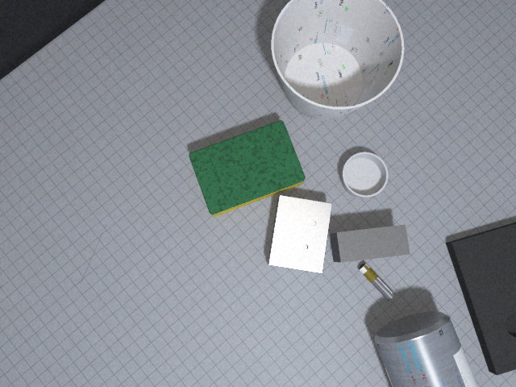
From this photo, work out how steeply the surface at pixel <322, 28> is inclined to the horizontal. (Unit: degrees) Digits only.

79

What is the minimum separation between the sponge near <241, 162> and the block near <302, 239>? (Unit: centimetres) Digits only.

0.5

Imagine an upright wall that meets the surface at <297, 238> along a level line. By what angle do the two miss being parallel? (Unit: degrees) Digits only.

90

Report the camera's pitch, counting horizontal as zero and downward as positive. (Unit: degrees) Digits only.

82

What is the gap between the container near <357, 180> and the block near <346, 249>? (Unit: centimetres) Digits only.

3.3

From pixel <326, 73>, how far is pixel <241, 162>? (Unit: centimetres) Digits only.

14.1

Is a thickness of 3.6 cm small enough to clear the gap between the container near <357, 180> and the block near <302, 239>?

no

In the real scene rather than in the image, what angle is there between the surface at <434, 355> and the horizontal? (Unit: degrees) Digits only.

2

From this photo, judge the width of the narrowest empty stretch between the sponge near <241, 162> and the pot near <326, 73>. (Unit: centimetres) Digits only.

2.1

